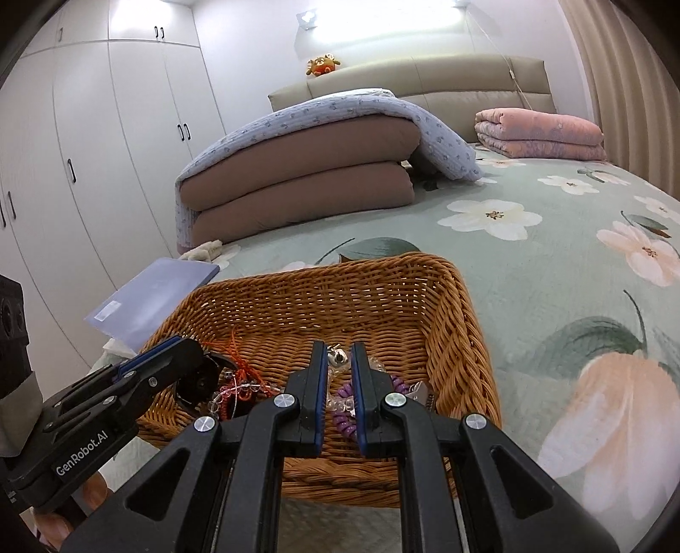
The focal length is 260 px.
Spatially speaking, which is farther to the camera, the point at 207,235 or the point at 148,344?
the point at 207,235

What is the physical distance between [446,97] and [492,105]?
29.5cm

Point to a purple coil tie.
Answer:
(344, 421)

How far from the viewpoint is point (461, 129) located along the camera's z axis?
1214 millimetres

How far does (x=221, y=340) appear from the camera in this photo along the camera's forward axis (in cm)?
27.9

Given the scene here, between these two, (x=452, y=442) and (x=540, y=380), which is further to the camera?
(x=540, y=380)

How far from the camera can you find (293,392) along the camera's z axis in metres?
0.084

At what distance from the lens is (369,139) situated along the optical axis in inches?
19.52

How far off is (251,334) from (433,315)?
0.190m

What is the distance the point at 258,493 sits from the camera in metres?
0.042

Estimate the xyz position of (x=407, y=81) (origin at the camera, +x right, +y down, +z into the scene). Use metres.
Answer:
(0.400, -1.175, 1.149)

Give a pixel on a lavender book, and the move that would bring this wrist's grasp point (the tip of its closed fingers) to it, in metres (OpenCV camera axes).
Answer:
(157, 294), offset (-0.333, -0.017, 0.267)

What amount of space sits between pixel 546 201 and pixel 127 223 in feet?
5.172

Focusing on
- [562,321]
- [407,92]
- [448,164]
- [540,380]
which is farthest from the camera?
[407,92]

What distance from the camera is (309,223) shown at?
58.5 cm

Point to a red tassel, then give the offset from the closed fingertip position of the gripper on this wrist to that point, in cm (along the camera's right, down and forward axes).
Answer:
[242, 365], offset (-7.4, 2.5, 5.1)

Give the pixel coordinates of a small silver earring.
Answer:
[339,360]

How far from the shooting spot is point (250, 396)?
162 mm

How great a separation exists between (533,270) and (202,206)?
734mm

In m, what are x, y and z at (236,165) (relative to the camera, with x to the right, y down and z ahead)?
(-0.246, -0.282, 0.546)

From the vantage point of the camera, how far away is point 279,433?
0.220 ft

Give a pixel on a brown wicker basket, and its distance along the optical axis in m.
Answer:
(463, 323), 0.140 m
